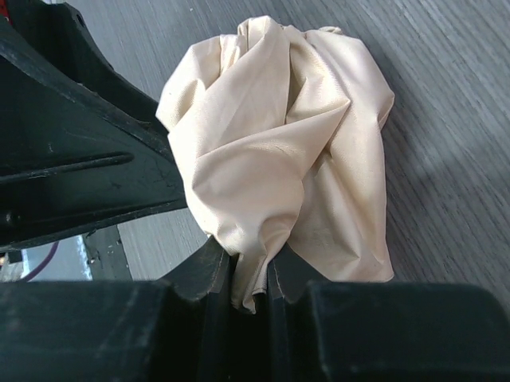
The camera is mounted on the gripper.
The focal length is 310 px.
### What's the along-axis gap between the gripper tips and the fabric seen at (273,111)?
Approx. 1.2 centimeters

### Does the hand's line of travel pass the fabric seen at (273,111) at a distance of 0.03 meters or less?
No

